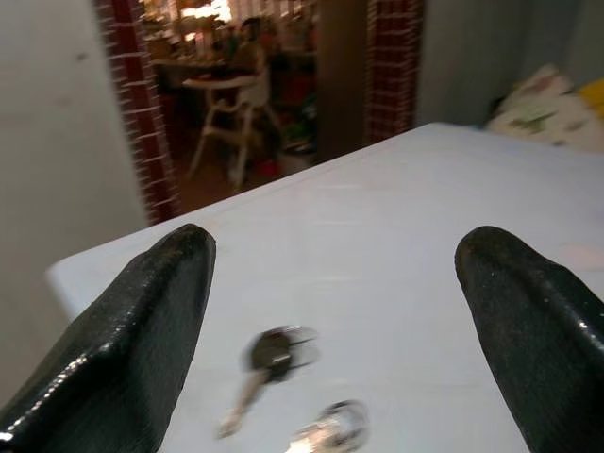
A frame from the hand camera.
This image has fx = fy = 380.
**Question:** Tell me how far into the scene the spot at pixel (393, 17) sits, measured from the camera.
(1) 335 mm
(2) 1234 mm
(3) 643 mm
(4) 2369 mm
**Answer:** (2) 1234 mm

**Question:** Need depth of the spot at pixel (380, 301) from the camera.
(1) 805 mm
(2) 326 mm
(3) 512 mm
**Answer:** (2) 326 mm

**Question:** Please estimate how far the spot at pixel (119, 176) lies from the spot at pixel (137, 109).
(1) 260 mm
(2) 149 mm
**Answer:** (2) 149 mm

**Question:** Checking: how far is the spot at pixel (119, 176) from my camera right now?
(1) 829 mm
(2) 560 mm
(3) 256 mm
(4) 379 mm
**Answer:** (1) 829 mm

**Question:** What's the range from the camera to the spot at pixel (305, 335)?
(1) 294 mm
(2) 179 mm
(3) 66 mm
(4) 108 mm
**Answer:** (1) 294 mm

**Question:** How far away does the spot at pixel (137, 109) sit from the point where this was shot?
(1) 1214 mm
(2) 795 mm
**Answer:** (2) 795 mm

